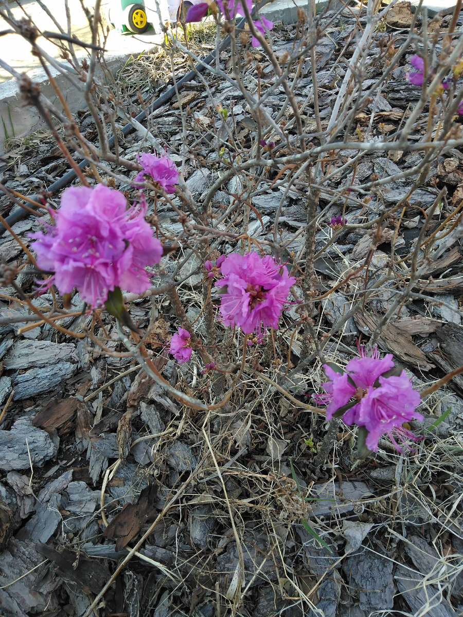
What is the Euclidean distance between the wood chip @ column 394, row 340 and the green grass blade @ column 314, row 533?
About 0.228 m.

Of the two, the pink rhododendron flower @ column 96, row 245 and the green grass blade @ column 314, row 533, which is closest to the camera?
The pink rhododendron flower.

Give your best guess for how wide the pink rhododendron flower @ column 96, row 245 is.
About 0.074 m.

